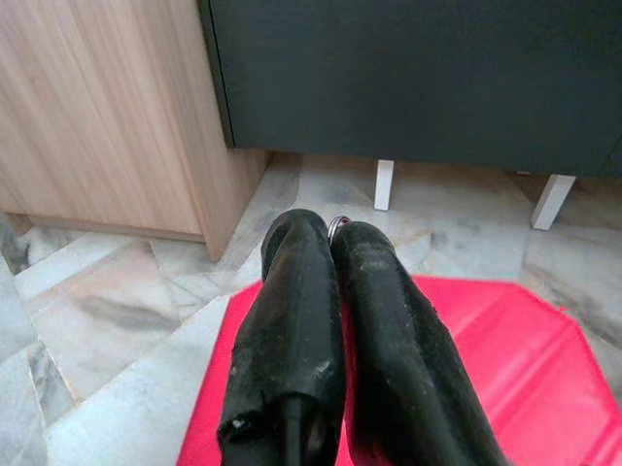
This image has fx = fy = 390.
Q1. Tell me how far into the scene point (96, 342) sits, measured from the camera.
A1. 78.9 centimeters

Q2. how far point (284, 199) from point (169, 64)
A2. 51.2 centimeters

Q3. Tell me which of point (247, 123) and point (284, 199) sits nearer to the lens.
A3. point (247, 123)

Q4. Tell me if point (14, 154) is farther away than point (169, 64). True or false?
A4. true

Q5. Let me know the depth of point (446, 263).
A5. 90.3 centimeters

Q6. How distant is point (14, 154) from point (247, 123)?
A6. 49.3 centimeters

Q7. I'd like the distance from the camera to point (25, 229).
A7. 102.8 centimeters

